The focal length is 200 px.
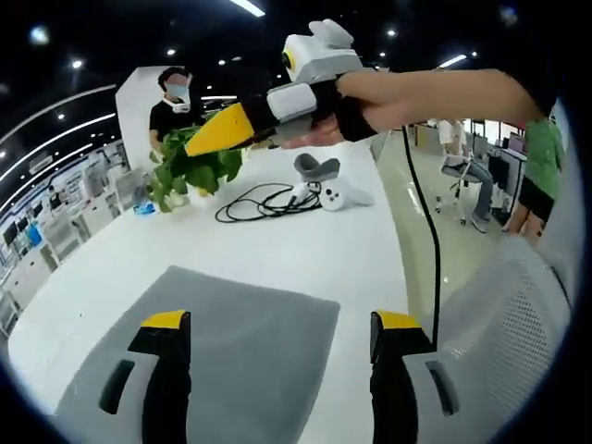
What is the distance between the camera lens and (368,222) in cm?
40.8

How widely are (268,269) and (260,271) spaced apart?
15 mm

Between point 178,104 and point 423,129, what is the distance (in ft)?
17.251

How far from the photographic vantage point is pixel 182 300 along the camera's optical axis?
276 mm

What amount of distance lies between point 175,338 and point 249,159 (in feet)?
4.021

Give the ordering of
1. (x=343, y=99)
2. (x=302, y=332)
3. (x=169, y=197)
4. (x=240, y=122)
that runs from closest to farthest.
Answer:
(x=240, y=122) → (x=343, y=99) → (x=302, y=332) → (x=169, y=197)

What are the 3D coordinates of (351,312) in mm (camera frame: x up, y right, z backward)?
(-116, 84, -233)

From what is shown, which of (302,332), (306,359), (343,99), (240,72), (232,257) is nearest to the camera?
(343,99)

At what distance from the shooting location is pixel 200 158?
484 mm

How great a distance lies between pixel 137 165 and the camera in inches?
98.86

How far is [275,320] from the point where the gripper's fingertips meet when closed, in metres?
0.136

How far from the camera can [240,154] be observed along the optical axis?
547 millimetres

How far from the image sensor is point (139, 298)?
278 mm

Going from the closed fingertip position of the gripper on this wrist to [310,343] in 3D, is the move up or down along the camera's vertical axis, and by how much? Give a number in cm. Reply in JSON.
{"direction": "down", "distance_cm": 9.1}

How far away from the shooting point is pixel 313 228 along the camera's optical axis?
0.423 metres

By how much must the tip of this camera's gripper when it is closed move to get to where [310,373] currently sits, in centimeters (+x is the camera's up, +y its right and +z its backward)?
(-11.1, 2.6, -4.4)

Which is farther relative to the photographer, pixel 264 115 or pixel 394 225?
pixel 394 225

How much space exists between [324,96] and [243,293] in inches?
10.90

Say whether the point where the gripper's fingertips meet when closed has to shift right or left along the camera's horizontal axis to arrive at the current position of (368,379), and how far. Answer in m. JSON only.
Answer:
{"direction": "right", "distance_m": 0.088}

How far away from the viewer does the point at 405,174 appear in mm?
2956

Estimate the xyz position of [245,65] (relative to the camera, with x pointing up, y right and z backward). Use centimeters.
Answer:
(359.9, -97.7, -325.8)

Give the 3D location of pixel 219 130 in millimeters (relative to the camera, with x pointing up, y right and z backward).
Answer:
(63, -46, -115)

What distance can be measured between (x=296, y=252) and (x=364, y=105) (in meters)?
0.270

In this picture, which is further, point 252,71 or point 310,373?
point 252,71

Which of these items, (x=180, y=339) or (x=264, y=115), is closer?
(x=180, y=339)

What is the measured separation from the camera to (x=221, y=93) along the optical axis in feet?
12.869

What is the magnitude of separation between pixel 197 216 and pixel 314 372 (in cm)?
52.7
